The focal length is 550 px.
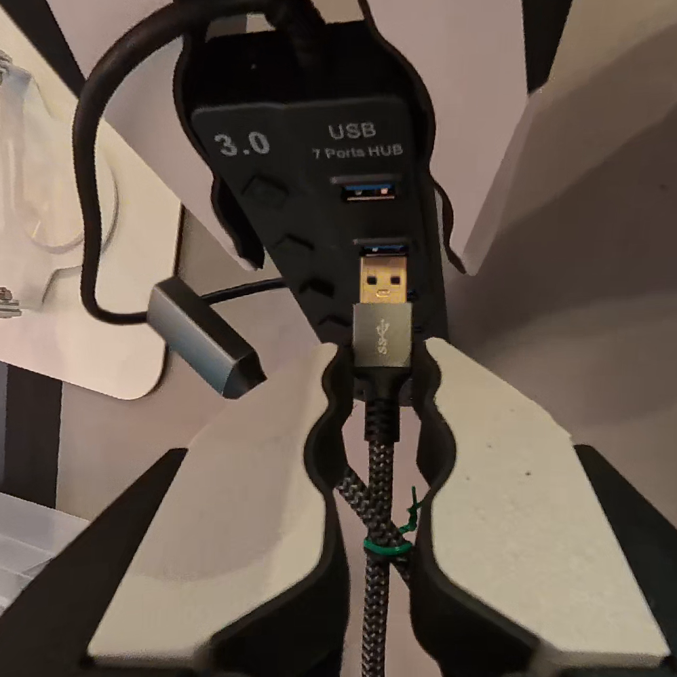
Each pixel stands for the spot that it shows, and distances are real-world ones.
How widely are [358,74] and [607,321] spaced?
188 millimetres

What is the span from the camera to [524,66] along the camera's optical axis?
102mm

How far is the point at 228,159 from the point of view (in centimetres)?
12.7

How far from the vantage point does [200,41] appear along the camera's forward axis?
0.388ft

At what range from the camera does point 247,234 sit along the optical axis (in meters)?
0.162

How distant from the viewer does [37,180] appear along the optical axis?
356 millimetres

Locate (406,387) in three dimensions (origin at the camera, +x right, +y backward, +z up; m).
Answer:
(0.023, -0.175, -0.017)

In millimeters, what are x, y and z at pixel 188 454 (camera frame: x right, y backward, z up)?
(-25, -92, -20)

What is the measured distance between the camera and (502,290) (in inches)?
10.45

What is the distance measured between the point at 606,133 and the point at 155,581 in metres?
0.257

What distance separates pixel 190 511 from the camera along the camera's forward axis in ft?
0.263

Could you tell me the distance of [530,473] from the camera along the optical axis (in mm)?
83

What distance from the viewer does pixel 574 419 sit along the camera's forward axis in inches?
10.02

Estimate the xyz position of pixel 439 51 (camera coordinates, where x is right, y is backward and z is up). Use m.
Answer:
(0.019, -0.103, 0.050)
